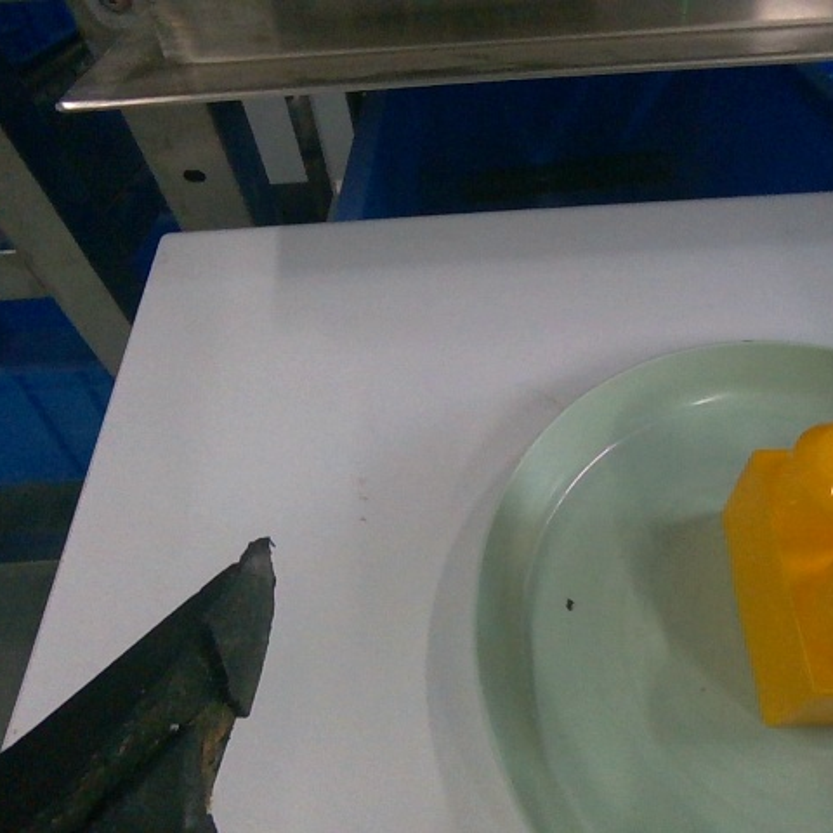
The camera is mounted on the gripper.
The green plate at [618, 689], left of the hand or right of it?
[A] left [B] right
B
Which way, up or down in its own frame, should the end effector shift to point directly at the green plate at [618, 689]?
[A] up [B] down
B
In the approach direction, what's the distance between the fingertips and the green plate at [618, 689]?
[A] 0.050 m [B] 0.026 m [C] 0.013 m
A
